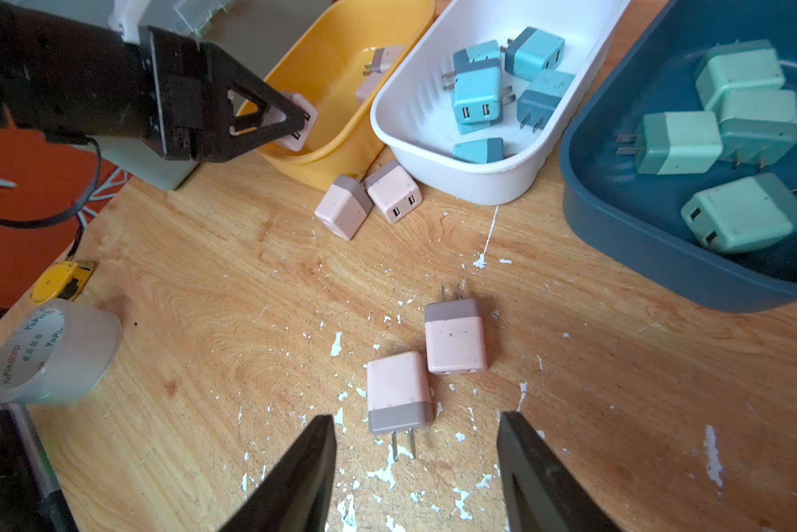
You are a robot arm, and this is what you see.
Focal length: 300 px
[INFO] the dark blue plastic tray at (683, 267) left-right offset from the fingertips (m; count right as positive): +0.15
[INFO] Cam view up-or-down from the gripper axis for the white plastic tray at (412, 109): up
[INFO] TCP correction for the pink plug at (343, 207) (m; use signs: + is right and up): -0.07, +0.00
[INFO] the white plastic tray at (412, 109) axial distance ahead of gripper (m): 0.29
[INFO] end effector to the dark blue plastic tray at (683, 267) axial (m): 0.09
